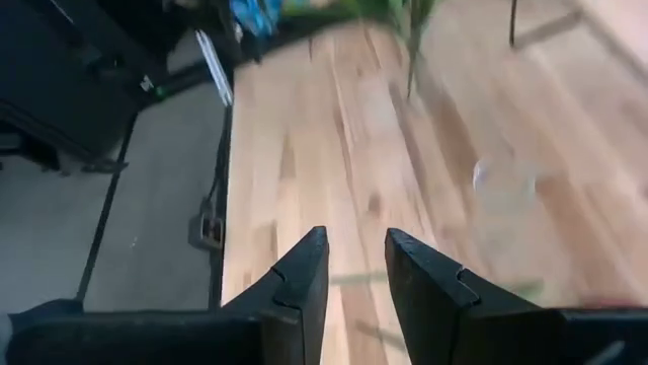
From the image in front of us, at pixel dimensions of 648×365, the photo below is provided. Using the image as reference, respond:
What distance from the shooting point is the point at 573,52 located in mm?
465

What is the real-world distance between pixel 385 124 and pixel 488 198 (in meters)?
0.196

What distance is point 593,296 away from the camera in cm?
32.6

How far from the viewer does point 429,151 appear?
0.472 meters

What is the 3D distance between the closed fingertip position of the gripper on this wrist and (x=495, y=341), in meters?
0.063

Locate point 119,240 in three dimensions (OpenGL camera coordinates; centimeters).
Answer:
(-114.7, -31.6, -177.5)

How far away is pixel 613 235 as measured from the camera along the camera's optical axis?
1.129 ft

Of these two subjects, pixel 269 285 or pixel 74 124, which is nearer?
pixel 269 285

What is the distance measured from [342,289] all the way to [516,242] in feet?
0.703

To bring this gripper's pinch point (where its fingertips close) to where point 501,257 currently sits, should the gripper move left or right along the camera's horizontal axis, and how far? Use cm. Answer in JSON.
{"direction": "right", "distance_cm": 18.5}

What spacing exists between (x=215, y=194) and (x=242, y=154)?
0.288ft

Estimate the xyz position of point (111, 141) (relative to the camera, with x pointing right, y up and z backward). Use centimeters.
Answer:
(-152.4, 28.8, -227.0)

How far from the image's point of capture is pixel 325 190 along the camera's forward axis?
0.504 m

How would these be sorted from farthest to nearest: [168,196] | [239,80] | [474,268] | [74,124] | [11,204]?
1. [11,204]
2. [74,124]
3. [168,196]
4. [239,80]
5. [474,268]

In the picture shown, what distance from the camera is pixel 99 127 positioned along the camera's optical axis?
2.182 meters

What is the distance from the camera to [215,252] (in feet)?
1.630

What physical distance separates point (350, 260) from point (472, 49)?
394 millimetres

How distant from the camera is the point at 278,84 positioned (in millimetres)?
671

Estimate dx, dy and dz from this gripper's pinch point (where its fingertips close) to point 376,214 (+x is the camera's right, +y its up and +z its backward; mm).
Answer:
(53, -25, -346)

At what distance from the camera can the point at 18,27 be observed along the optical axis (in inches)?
67.93

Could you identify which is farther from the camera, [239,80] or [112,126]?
[112,126]

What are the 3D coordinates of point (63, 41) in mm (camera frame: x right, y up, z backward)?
(-1560, 827, -1897)

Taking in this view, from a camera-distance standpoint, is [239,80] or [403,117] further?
[239,80]

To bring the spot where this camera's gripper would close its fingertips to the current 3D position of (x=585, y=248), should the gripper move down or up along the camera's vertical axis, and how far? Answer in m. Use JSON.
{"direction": "down", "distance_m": 0.052}

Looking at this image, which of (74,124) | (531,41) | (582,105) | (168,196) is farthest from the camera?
(74,124)

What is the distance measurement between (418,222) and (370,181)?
0.095 meters

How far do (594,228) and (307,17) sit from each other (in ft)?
2.040
